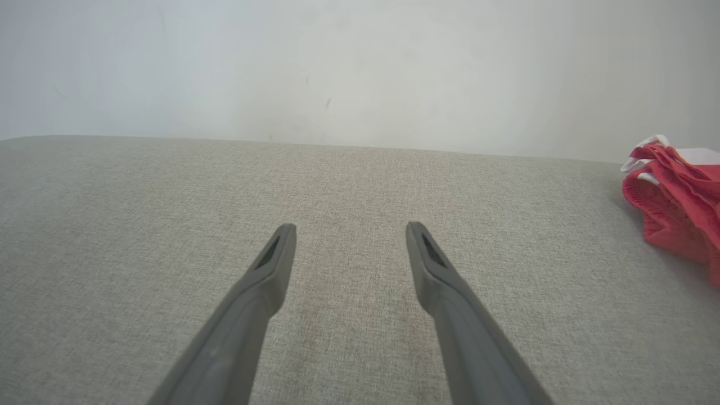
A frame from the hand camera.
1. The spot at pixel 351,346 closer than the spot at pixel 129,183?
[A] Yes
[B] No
[A]
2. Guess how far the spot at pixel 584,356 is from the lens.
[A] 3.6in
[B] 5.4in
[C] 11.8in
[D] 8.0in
[B]
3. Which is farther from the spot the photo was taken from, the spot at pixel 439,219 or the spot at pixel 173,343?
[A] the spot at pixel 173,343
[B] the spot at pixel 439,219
[B]
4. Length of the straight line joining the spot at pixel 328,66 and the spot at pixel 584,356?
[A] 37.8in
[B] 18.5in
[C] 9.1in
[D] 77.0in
[B]
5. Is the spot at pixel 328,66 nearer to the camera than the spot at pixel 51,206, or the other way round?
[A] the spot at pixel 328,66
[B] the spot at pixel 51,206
[B]
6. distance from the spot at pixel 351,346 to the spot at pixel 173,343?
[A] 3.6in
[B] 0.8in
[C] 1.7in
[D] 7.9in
[A]
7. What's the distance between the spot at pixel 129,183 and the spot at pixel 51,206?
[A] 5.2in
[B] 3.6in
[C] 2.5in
[C]
